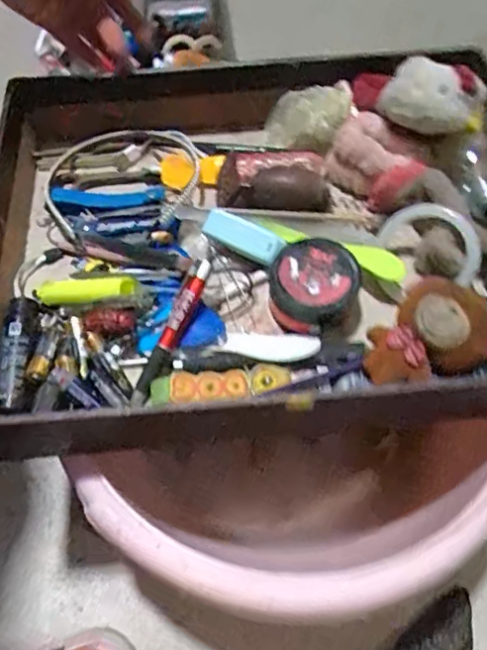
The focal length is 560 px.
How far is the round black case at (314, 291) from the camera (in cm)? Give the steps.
Edge pixels: (315, 237), (315, 334)
True size across the view ≈ 7.3 cm
Size in the image = 334 - 237 = 97 px
Distance = focal length × true size / size in the image = 560 × 7.3 / 97 = 42.1 cm
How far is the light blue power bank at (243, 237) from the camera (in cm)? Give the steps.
Edge pixels: (206, 218), (278, 254)
True size across the view ≈ 6.4 cm
Size in the image = √((278 - 206)² + (254 - 218)²) = 80 px
Distance = focal length × true size / size in the image = 560 × 6.4 / 80 = 44.8 cm
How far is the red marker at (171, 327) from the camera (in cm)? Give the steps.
Edge pixels: (208, 259), (133, 408)
True size across the view ≈ 12.0 cm
Size in the image = √((208 - 133)² + (408 - 259)²) = 167 px
Distance = focal length × true size / size in the image = 560 × 12.0 / 167 = 40.2 cm
